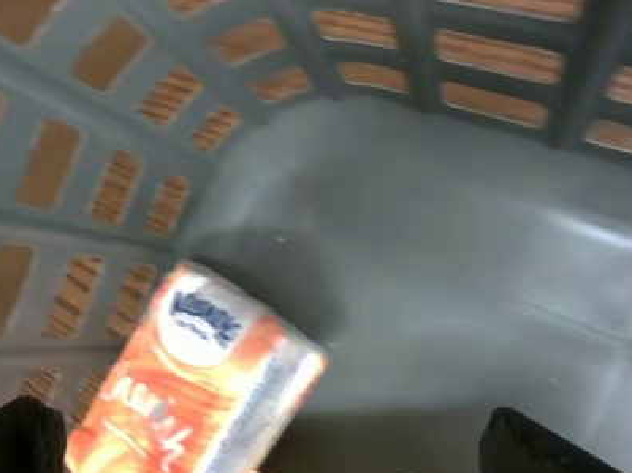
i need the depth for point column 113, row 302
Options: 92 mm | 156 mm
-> 156 mm
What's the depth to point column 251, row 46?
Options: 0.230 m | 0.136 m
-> 0.136 m
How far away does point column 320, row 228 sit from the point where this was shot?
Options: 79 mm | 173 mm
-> 173 mm
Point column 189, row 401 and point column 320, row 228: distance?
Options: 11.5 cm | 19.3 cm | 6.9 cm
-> 6.9 cm
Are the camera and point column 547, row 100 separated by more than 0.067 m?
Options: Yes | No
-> Yes
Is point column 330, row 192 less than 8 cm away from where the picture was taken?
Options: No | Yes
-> No
